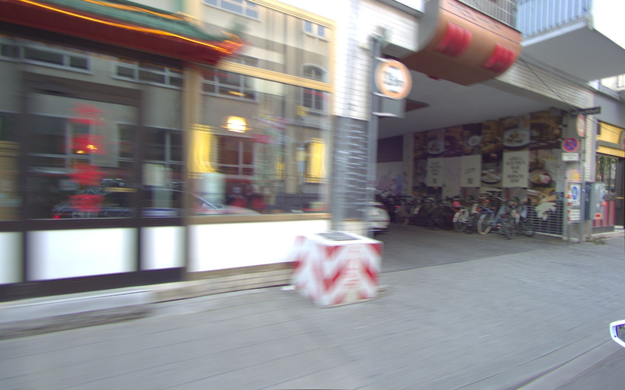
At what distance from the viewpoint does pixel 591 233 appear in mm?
10171

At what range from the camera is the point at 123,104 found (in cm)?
355

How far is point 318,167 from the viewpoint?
5.32 meters

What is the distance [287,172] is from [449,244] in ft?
14.0

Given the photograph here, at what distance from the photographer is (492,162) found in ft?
38.8

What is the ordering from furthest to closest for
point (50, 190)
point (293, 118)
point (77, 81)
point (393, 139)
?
point (393, 139) → point (293, 118) → point (50, 190) → point (77, 81)

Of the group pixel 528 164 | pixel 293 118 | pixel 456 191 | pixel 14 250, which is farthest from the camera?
pixel 456 191

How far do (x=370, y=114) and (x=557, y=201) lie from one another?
849cm

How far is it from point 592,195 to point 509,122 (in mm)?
3457

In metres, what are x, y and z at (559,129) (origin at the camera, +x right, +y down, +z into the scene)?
(7.64, -2.04, 10.00)

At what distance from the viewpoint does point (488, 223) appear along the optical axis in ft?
35.0

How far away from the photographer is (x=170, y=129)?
4735 millimetres

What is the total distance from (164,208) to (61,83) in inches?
65.6

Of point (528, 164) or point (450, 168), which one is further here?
point (450, 168)

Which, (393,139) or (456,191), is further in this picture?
(393,139)

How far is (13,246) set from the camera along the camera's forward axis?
304cm

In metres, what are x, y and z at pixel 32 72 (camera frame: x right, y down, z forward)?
(-2.72, -1.16, 3.09)

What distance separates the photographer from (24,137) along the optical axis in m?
3.09

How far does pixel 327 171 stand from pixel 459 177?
32.4ft

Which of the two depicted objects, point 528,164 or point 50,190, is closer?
point 50,190

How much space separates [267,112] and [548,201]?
10.0 m

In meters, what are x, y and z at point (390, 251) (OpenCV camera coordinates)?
(1.66, 1.14, 7.02)

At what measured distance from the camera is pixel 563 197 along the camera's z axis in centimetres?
966
